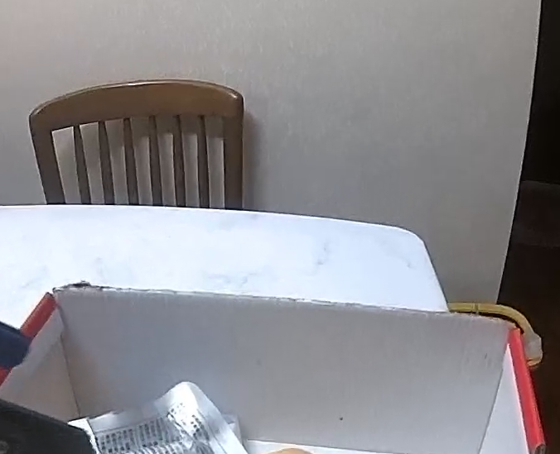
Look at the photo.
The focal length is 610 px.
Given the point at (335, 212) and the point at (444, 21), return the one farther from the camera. The point at (335, 212).
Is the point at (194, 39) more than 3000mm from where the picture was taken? No.
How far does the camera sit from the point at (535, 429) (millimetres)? 254mm.
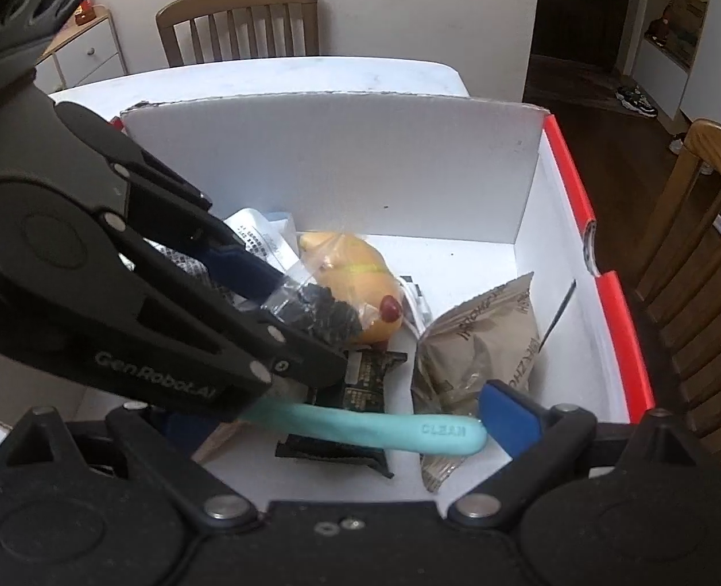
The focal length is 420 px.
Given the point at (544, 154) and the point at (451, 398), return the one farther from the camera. The point at (544, 154).
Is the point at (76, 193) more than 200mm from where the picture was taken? No.
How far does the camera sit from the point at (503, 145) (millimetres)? 234mm.
